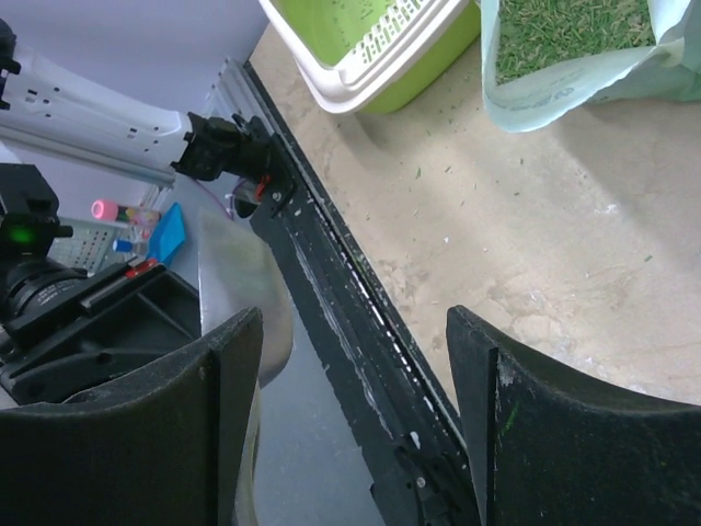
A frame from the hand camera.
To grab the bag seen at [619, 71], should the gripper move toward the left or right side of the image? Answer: right
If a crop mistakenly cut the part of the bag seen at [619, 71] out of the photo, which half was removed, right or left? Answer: right
